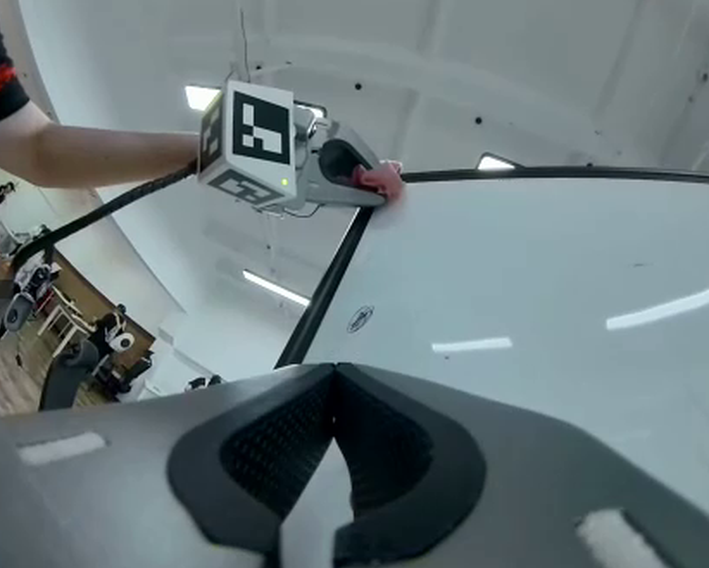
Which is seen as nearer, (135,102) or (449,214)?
(449,214)

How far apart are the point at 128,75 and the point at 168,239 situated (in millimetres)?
2420

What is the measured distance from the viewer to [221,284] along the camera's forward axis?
4.995 metres

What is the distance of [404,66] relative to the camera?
1.694 meters

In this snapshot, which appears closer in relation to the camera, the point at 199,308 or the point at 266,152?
the point at 266,152

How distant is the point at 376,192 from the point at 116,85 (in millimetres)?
3772

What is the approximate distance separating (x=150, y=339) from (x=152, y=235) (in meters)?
2.390

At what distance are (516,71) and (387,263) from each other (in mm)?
2403

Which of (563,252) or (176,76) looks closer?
(563,252)

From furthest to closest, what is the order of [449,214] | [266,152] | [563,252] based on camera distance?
[449,214], [563,252], [266,152]

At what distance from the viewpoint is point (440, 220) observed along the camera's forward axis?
262 millimetres

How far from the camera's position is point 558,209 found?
220mm

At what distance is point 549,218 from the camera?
218mm

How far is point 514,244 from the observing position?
8.46 inches

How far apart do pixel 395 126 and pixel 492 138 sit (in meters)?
0.897

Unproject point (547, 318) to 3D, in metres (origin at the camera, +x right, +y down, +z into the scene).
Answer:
(0.137, 0.029, 0.167)

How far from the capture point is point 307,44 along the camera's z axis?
1.692 m

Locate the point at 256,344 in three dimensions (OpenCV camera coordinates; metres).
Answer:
(-1.757, 1.134, 4.562)

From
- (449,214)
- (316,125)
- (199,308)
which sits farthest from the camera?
(199,308)

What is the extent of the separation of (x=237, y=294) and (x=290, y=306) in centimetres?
115.4

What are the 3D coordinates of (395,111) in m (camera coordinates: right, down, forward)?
(0.404, -1.542, 2.026)

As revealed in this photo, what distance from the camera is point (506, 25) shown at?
1226 mm

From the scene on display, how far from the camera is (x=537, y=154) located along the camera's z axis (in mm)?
1925
